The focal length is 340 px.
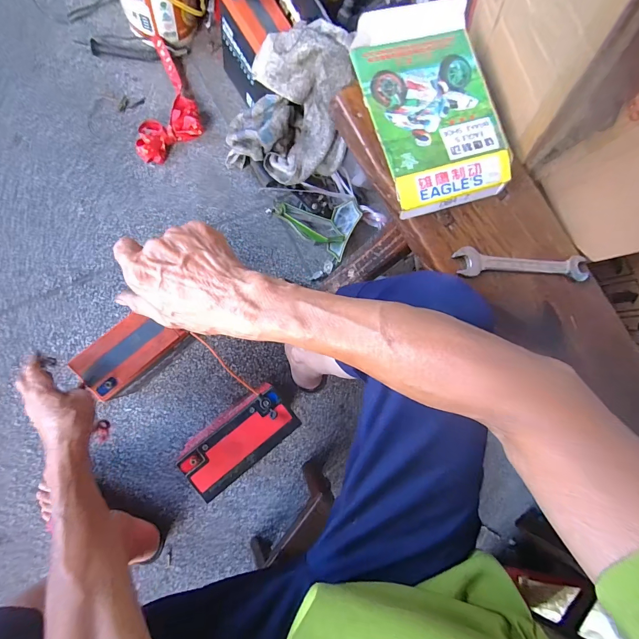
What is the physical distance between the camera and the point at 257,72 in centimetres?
61.4

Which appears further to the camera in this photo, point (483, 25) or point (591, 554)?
point (483, 25)

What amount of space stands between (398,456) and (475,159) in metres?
0.295

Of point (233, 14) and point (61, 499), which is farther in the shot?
point (233, 14)

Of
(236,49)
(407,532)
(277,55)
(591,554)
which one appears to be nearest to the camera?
(591,554)

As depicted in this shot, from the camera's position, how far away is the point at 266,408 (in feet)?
1.662

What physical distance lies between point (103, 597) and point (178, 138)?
76.8 cm

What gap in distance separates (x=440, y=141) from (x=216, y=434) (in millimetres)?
464

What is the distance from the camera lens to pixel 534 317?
14.21 inches

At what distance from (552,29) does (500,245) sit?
6.57 inches

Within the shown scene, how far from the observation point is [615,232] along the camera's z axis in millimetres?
349

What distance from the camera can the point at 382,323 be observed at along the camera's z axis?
23.1 centimetres

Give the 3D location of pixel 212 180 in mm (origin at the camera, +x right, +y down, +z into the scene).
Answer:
(-235, -298, 721)

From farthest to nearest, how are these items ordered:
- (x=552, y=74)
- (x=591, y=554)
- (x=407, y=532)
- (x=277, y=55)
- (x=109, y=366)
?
(x=277, y=55) → (x=109, y=366) → (x=407, y=532) → (x=552, y=74) → (x=591, y=554)

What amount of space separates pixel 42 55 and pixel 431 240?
90.9 cm

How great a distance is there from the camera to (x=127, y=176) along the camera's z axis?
26.76 inches

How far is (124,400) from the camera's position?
618 millimetres

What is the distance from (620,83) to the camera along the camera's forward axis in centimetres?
30.4

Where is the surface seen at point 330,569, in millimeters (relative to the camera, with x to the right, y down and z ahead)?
(11, 268, 351)

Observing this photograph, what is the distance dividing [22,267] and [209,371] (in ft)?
1.333

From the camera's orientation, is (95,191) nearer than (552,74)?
No

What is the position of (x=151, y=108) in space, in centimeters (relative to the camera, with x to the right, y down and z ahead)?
(-36.4, -45.2, 71.4)

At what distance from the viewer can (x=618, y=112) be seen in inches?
12.14
